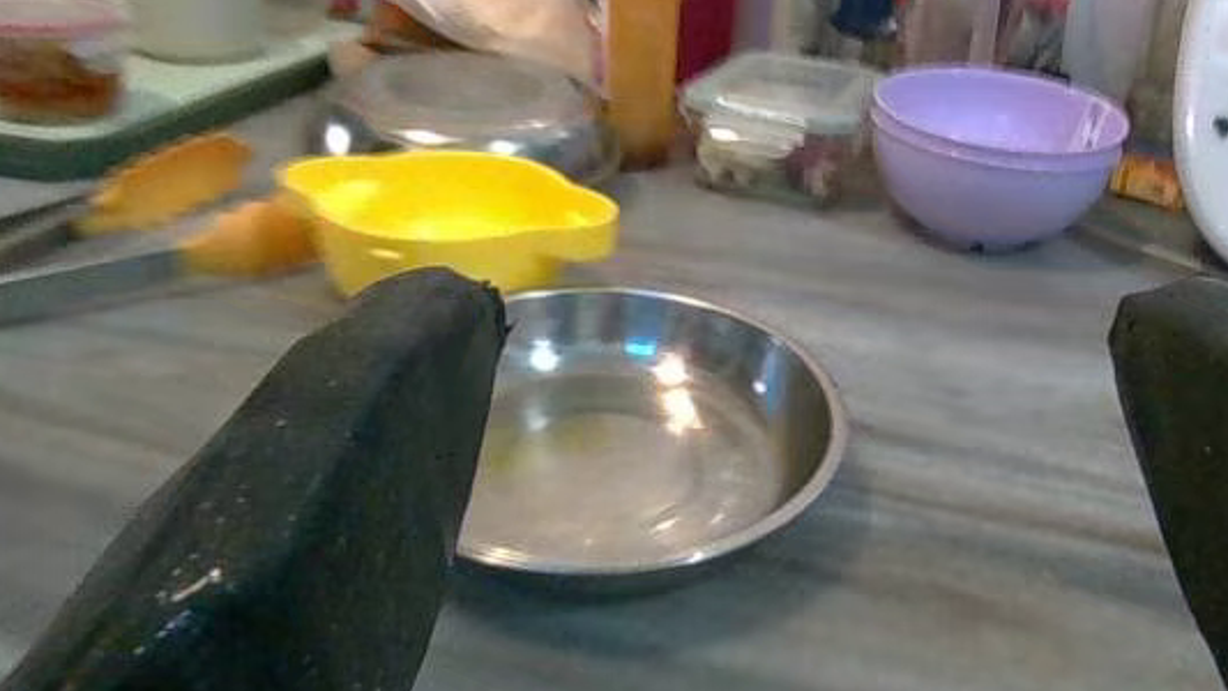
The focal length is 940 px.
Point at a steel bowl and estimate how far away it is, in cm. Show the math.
Pixel: (420, 100)
Edges: (321, 94), (609, 128)
Size in the image = √((609 - 321)² + (128 - 94)²) = 290 px
True size ≈ 15.2 cm
Distance = focal length × true size / size in the image = 940 × 15.2 / 290 = 49.3 cm
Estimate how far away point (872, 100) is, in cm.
51.0
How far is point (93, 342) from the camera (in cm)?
34.5
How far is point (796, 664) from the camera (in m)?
0.241
